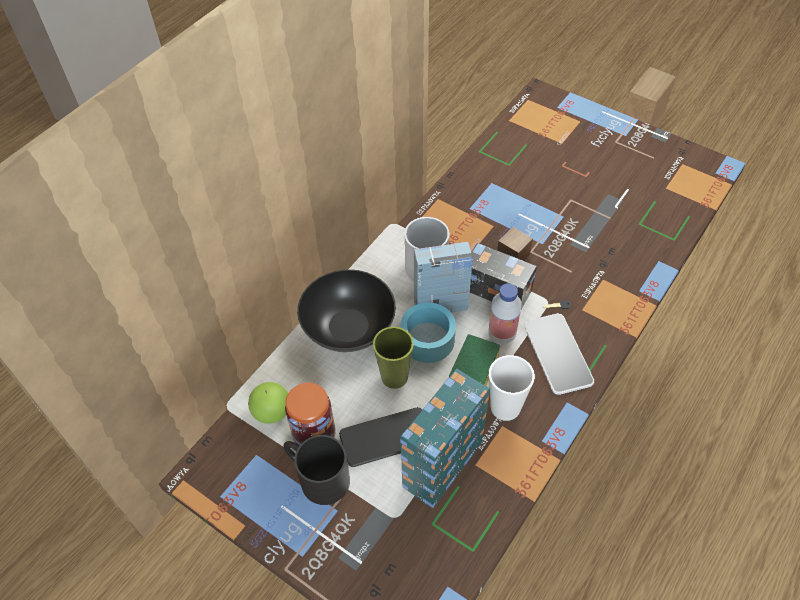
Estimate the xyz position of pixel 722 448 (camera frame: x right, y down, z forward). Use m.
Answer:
(0.849, 0.391, 2.095)

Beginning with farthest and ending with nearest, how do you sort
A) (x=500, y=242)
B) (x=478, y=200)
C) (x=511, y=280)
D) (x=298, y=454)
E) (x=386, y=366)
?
1. (x=478, y=200)
2. (x=500, y=242)
3. (x=511, y=280)
4. (x=386, y=366)
5. (x=298, y=454)

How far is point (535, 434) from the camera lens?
1.335 meters

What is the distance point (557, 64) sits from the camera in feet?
9.999

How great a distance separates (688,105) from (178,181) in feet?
6.894

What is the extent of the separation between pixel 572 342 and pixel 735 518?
894mm

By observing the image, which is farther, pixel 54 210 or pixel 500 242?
pixel 500 242

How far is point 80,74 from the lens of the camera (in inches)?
104.50

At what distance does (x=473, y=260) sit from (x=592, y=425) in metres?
0.881

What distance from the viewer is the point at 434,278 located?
1.392m

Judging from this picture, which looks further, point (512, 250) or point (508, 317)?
point (512, 250)

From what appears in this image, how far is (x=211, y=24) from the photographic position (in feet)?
4.422

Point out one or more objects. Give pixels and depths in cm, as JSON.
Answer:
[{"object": "sponge", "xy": [476, 358], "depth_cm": 137.9}, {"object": "phone", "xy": [558, 354], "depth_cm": 141.7}]

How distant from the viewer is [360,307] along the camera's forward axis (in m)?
1.488

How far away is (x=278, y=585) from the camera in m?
1.905

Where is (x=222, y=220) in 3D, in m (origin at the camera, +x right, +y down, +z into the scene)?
(-0.365, -0.163, 1.635)

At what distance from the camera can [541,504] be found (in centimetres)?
201.3

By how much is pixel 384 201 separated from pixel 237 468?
1107 mm
